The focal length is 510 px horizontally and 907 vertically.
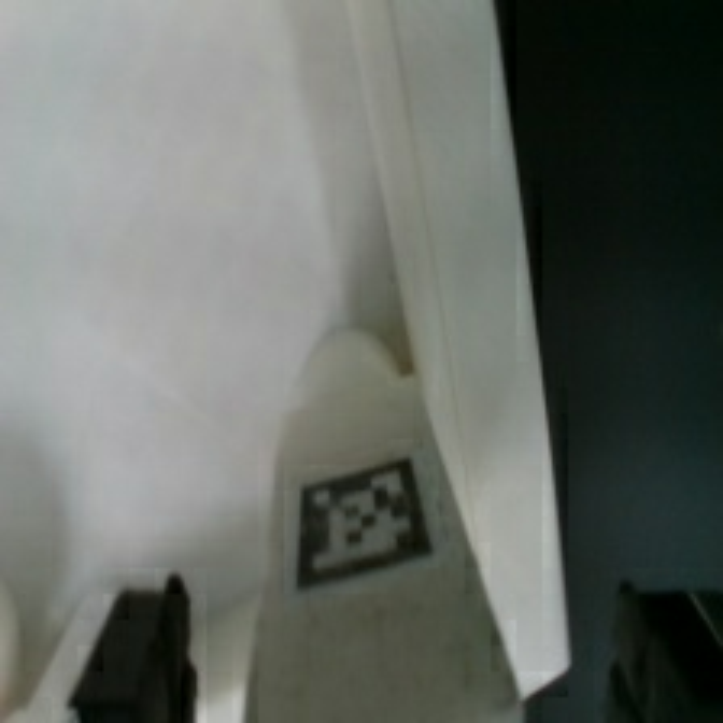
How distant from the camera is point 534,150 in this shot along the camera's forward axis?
139mm

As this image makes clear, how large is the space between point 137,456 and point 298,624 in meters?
0.081

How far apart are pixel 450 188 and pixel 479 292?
0.59 inches

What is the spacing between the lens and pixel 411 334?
0.117 meters

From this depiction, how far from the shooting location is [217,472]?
0.462ft

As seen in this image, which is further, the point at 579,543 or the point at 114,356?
the point at 579,543

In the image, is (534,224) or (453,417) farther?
(534,224)

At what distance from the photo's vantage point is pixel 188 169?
0.128 meters

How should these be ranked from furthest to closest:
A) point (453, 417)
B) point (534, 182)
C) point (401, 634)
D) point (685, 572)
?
point (685, 572) → point (534, 182) → point (453, 417) → point (401, 634)

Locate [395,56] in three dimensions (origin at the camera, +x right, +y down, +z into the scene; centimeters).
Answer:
(0.6, -3.5, 10.5)

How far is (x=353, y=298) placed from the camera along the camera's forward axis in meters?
0.137

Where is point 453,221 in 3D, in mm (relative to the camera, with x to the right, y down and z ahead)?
(19, -17, 112)

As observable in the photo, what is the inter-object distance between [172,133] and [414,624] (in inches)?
3.66

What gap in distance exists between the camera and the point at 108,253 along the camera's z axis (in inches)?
5.09

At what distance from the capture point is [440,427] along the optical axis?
0.390 ft

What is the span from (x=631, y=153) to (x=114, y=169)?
0.137m

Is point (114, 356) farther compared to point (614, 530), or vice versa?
point (614, 530)

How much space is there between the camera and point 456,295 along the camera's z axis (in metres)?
0.114

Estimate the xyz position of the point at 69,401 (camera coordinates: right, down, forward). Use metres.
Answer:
(-0.078, 0.007, 0.134)

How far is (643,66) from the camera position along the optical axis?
0.139 metres

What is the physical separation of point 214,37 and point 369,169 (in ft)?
0.137

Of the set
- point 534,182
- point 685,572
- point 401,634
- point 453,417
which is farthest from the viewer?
point 685,572
